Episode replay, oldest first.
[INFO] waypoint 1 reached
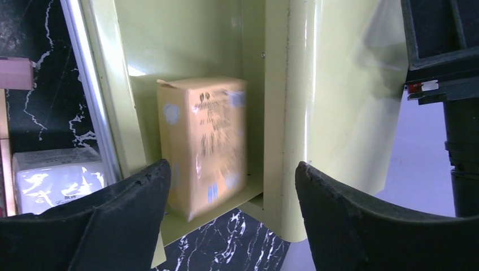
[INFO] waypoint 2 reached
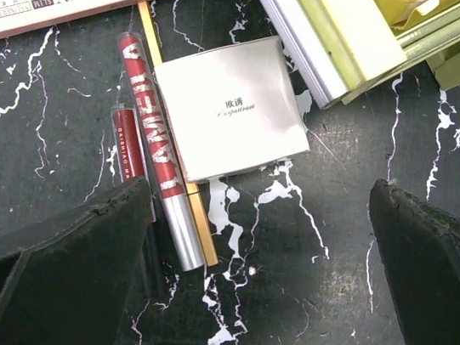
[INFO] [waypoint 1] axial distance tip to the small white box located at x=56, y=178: 0.010 m
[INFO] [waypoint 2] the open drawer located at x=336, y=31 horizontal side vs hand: right
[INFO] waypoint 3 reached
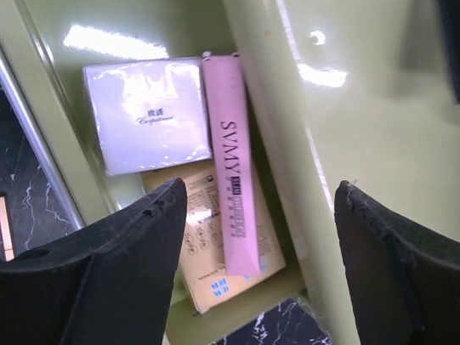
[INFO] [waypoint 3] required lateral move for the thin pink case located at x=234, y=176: left
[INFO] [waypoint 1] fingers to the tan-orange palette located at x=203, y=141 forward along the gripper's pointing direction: 0.023 m
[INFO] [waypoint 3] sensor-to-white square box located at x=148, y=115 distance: 0.183 m
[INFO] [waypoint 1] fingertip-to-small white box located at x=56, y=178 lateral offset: left by 0.131 m
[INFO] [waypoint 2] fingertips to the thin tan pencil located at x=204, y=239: 0.066 m
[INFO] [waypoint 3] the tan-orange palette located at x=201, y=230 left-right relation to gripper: left
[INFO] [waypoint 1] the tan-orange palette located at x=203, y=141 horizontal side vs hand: left
